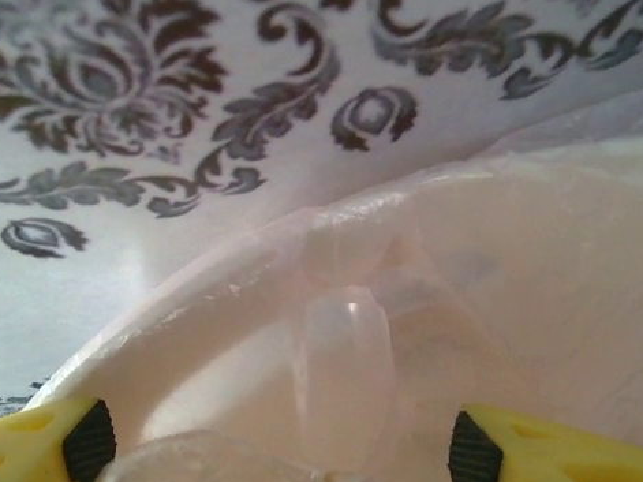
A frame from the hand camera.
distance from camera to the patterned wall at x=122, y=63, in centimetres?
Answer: 6.0 centimetres
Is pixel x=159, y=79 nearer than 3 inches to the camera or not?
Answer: yes
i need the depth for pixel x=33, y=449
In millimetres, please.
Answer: 69 millimetres
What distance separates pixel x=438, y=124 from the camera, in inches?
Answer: 3.4 inches
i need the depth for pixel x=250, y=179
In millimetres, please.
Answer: 89 millimetres
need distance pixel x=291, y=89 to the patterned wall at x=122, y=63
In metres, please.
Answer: 0.022 metres
